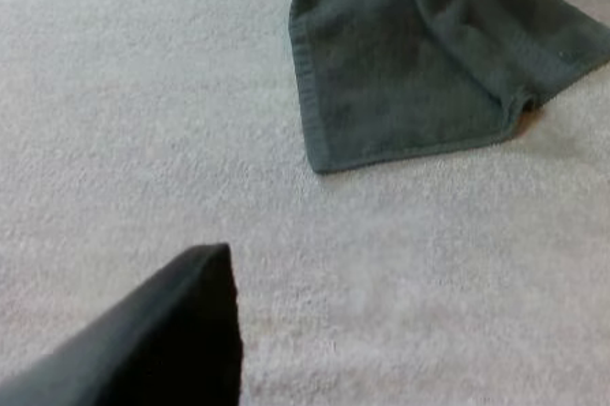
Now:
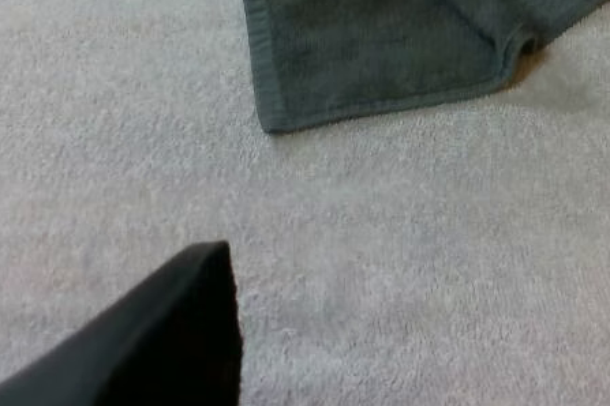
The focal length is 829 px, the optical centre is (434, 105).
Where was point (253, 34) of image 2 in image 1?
[302, 93]
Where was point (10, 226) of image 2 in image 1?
[107, 246]
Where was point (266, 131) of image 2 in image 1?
[315, 171]
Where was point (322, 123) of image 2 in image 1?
[360, 165]
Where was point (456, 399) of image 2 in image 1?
[469, 380]
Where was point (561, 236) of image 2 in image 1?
[553, 256]
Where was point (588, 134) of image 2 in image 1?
[576, 176]
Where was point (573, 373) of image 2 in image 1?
[561, 361]
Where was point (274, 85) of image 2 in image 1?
[321, 134]
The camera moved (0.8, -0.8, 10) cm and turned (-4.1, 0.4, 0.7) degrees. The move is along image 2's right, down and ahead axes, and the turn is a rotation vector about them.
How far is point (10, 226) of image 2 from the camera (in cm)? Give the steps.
Same point in image 1: (107, 246)
Lens distortion: small
With the camera's turn undone = (107, 246) rotated by (4.1, -0.4, -0.7) degrees = (105, 190)
Disparity in x = 105 − 10 = 95 px
Pixels from centre = 105 − 434 = -329 px
Depth = (focal length × move right − pixels from centre × move ahead) ÷ disparity = (829 × 0.8 − (-329) × 10) ÷ 95 = (663.2 − (-3290)) ÷ 95 = 3953.2 ÷ 95 = 41.6 cm
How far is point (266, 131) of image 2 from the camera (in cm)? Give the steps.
Same point in image 1: (315, 171)
Lens distortion: small
With the camera's turn undone = (315, 171) rotated by (4.1, -0.4, -0.7) degrees = (310, 113)
Disparity in x = 310 − 266 = 44 px
Pixels from centre = 310 − 434 = -124 px
Depth = (focal length × move right − pixels from centre × move ahead) ÷ disparity = (829 × 0.8 − (-124) × 10) ÷ 44 = (663.2 − (-1240)) ÷ 44 = 1903.2 ÷ 44 = 43.3 cm
